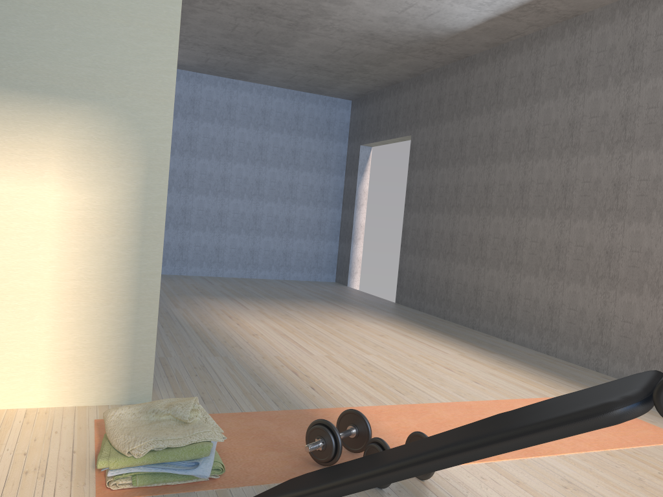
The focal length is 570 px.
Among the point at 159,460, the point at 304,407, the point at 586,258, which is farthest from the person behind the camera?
the point at 586,258

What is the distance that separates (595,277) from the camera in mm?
4313

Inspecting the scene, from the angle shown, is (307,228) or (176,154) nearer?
(176,154)

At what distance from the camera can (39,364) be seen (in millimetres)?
2523

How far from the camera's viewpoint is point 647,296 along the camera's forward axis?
12.8ft

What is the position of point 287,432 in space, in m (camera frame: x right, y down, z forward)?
(-0.19, 0.80, 2.50)

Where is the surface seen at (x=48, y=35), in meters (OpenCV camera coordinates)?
(-1.20, -0.90, 2.43)

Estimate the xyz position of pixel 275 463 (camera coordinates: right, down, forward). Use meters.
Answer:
(-0.21, 0.82, 2.18)

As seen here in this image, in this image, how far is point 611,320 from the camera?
4162 mm

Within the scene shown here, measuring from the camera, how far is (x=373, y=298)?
7269mm

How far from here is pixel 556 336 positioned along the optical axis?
4.64 meters

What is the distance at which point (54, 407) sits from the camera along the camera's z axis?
2.56 meters

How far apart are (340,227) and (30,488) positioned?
7.08 m

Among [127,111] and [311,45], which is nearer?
[127,111]

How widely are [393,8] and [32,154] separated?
3415 millimetres

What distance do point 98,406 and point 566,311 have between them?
3517 millimetres

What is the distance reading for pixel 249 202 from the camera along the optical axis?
819 centimetres

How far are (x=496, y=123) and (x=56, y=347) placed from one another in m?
4.39

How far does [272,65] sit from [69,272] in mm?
5112

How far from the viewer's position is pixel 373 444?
207 cm

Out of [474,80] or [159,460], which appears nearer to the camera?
[159,460]

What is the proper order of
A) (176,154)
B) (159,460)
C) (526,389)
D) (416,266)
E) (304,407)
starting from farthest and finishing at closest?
(176,154)
(416,266)
(526,389)
(304,407)
(159,460)

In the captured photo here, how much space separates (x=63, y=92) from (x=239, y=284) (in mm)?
5134
